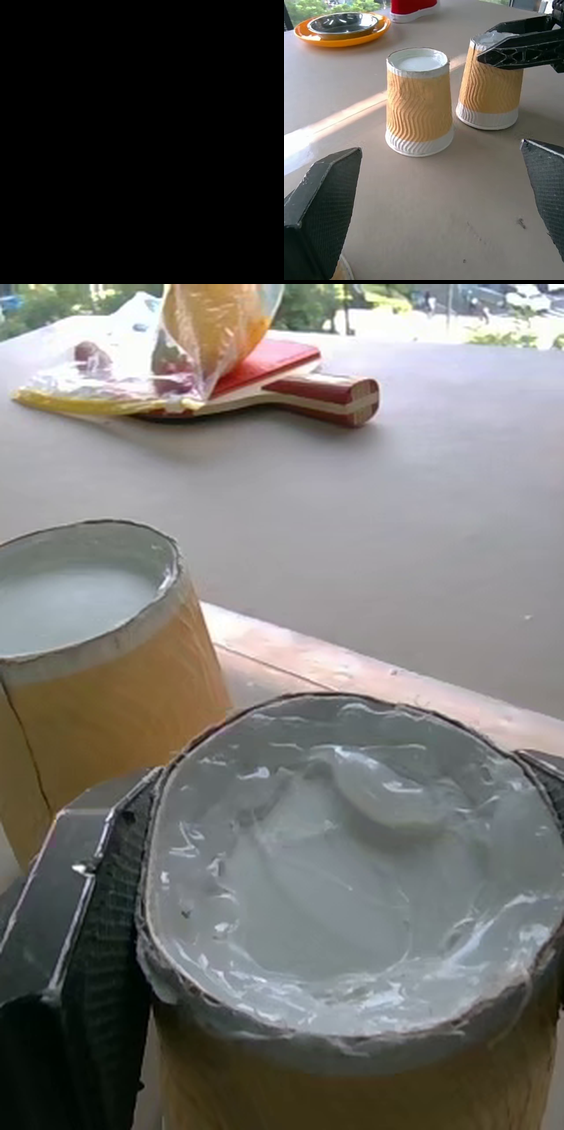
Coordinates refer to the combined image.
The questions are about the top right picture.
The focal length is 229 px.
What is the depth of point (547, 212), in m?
0.081
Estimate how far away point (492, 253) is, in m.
0.167
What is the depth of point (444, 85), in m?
0.210
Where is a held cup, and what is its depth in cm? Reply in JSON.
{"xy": [488, 87], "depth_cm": 24.2}
